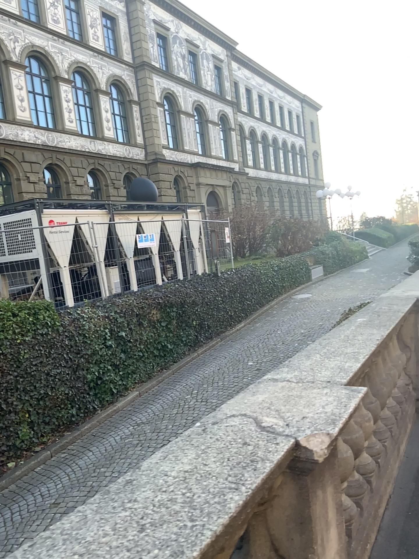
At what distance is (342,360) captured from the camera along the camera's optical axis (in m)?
2.05

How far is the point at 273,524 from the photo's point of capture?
1.47 metres

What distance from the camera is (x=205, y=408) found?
1.56 meters

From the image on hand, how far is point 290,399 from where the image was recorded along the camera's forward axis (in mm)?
1567

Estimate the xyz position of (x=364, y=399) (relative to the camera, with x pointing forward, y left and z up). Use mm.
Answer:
(2877, -971, -785)

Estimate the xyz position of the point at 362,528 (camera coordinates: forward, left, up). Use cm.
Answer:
(228, -76, -126)

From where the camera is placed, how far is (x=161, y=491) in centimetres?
102

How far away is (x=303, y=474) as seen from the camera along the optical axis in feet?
4.64

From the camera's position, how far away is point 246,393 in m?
1.67

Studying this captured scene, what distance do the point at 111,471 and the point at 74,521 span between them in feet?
0.75

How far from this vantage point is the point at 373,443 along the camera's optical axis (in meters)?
2.87

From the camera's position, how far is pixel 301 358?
210cm

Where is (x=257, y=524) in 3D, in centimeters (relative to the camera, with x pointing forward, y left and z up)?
(148, -16, -80)

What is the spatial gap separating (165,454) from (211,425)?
0.66 feet
